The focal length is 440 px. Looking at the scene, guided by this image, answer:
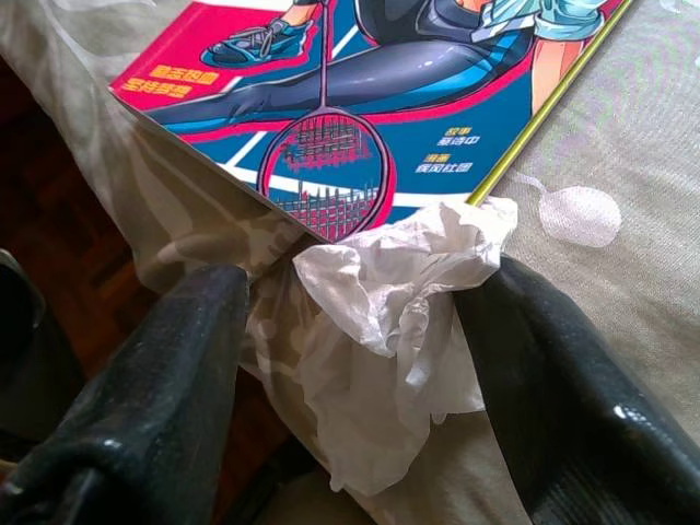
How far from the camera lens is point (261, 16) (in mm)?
171

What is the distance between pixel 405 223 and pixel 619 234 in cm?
6.3

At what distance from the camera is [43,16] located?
9.31 inches

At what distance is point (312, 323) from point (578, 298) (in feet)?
0.261

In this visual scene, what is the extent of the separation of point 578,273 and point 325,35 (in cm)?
11.8

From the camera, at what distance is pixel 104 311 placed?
2.686 feet

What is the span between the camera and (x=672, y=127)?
0.128 metres

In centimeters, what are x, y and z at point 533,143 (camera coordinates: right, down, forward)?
(5.8, -3.6, 13.7)

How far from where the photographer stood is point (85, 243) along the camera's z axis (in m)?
0.851

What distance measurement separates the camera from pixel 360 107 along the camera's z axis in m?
0.143

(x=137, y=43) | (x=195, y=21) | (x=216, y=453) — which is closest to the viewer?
(x=216, y=453)

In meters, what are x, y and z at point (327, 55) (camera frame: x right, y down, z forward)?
(-0.007, -0.072, 0.154)

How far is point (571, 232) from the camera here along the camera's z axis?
0.124 m

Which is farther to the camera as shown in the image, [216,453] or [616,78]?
[616,78]

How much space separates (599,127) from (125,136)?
19.2 centimetres

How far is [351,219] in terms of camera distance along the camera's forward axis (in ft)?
0.411

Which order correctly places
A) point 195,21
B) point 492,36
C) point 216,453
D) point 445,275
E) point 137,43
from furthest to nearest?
1. point 137,43
2. point 195,21
3. point 492,36
4. point 445,275
5. point 216,453

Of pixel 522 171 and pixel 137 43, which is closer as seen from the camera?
pixel 522 171

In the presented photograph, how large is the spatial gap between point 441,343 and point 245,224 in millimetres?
86

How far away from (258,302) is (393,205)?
0.064 meters

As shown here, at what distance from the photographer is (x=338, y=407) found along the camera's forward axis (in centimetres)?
12.8

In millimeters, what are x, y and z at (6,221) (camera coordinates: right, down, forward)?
(-706, -78, 902)

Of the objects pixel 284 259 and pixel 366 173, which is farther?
pixel 284 259
